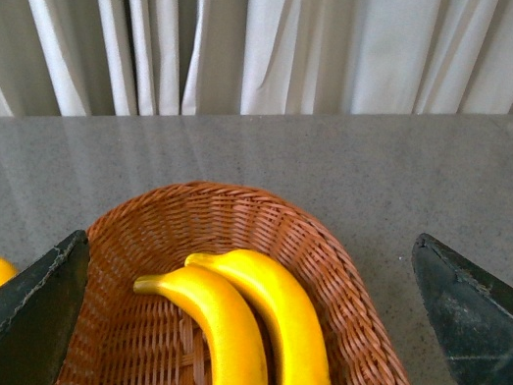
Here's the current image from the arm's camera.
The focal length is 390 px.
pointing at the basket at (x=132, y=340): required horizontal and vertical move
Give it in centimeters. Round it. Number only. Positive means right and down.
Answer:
[-8, +22]
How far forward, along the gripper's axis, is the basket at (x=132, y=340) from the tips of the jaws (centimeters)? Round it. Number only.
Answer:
12
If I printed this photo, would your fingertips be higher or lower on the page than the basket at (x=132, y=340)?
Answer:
higher
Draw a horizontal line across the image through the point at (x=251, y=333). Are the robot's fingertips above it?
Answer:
yes
